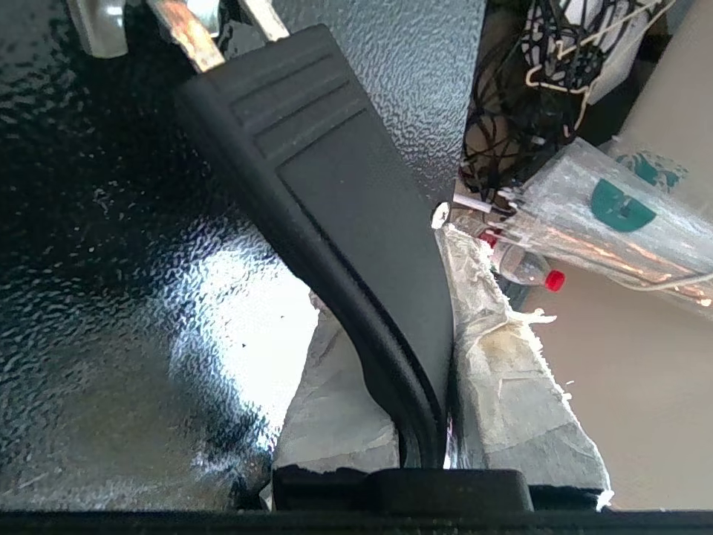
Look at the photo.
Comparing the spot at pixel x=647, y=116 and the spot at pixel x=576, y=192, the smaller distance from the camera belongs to the spot at pixel x=576, y=192.
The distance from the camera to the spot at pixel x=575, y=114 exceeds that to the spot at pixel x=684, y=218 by 23.6 cm.
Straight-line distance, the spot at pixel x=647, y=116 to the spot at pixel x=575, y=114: 12.4 cm.
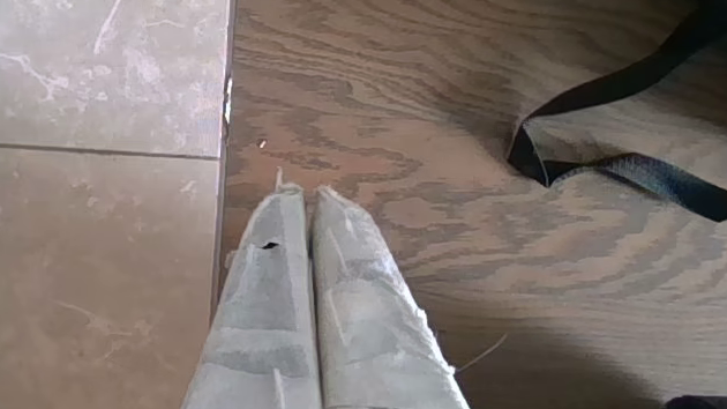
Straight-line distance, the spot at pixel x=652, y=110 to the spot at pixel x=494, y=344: 21.8 cm.
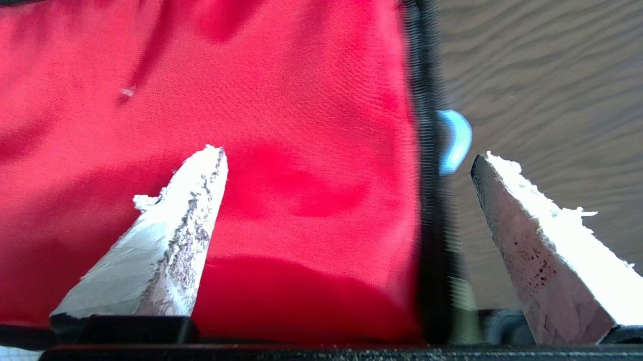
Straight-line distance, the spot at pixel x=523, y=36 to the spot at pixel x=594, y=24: 3.3 cm.
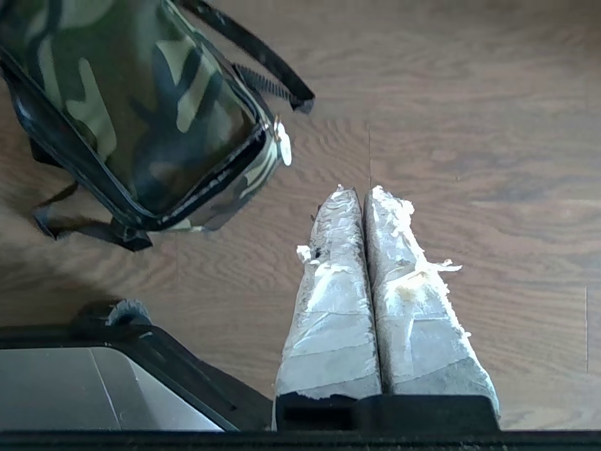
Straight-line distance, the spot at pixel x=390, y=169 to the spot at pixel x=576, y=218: 28.2 cm.
